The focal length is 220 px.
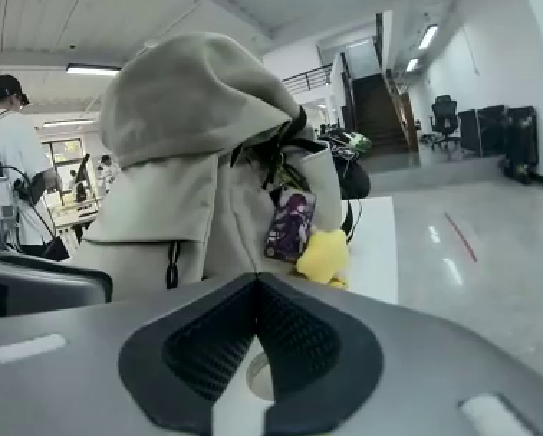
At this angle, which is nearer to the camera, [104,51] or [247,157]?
[247,157]

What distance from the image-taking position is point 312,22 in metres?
2.37

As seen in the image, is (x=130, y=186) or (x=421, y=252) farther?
(x=421, y=252)

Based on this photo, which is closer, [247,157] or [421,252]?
[247,157]

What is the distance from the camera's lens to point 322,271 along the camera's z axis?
0.842 feet

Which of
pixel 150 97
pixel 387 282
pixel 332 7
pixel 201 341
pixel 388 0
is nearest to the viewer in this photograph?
pixel 201 341

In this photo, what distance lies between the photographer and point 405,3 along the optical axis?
71.73 inches

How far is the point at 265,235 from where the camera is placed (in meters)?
0.26

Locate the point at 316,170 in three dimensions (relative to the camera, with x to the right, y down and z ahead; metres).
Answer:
(0.060, -0.061, 0.276)

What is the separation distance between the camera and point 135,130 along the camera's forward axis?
0.744 feet

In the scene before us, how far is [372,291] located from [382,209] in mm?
283

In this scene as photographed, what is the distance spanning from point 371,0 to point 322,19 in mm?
772

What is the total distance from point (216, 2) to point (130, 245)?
2.79 metres

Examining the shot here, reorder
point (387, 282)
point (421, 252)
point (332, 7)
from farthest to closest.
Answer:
point (332, 7) → point (421, 252) → point (387, 282)

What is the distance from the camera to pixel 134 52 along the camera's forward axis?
2.24 meters

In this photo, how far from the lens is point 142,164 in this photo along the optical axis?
271mm

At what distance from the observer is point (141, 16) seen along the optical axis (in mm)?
1571

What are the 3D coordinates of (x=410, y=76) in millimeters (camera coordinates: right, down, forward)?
(3264, -3038, 3787)

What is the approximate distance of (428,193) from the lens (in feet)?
8.19

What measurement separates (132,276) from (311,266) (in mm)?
194

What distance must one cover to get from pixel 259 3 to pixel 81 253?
326.5 centimetres

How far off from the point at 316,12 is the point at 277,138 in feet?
11.75

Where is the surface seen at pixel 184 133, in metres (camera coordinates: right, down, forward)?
(-0.089, -0.084, 0.196)
